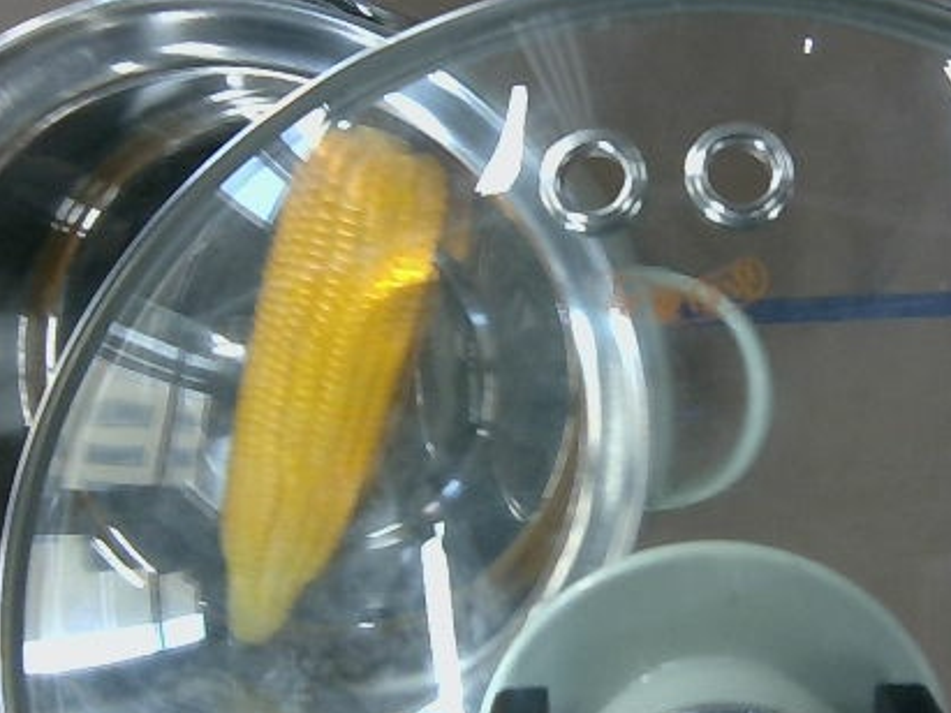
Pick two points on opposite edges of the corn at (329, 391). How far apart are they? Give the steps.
Real size ≈ 3.8 cm
Endpoints: (245, 369), (391, 407)
Apparent size = √((391 - 245)² + (407 - 369)²) = 151 px
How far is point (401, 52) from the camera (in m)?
0.202
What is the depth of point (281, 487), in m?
0.257
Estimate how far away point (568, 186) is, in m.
0.250
